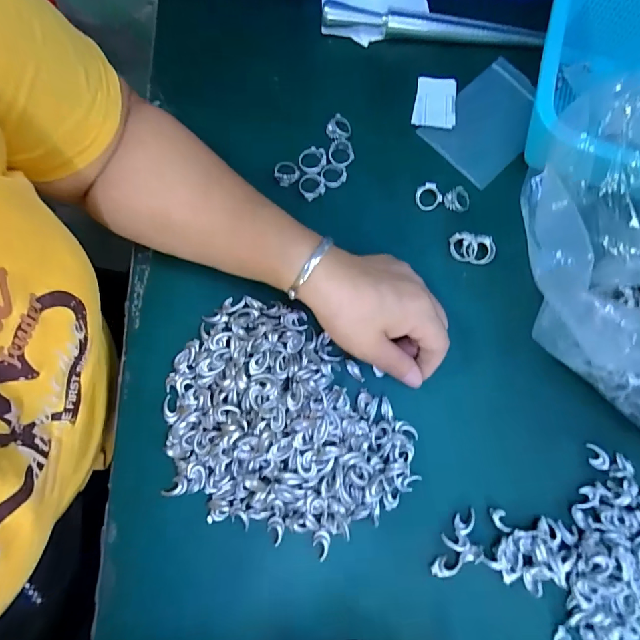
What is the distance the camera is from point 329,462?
0.912 ft

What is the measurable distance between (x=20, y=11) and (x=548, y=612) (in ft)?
1.556

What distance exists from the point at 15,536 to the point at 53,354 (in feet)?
0.316

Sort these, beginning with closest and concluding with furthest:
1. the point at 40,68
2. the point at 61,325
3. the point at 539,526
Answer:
the point at 40,68 → the point at 61,325 → the point at 539,526

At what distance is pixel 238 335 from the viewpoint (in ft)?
1.024

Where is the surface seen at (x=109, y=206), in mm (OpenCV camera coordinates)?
(-146, -80, 277)

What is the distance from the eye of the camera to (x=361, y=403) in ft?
1.028

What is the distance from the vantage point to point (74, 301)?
0.237 m

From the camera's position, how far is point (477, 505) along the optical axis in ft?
1.009

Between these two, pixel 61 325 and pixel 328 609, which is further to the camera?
pixel 328 609

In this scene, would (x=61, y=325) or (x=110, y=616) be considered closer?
(x=61, y=325)

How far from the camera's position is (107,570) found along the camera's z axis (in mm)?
281

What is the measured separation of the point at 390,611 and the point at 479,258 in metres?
0.272

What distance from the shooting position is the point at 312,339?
318 millimetres

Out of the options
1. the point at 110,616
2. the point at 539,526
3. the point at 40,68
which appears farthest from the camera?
the point at 539,526

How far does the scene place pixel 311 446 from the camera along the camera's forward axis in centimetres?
27.9

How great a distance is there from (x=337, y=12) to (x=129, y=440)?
419 millimetres

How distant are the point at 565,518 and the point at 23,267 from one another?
1.270ft

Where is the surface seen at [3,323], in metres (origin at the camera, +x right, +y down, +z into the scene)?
(-0.156, 0.002, 0.196)

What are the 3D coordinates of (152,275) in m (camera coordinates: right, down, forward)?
(-0.137, -0.037, 0.327)

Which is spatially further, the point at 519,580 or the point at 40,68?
the point at 519,580

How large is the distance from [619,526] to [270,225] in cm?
33.0

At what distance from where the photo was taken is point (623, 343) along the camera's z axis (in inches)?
11.34
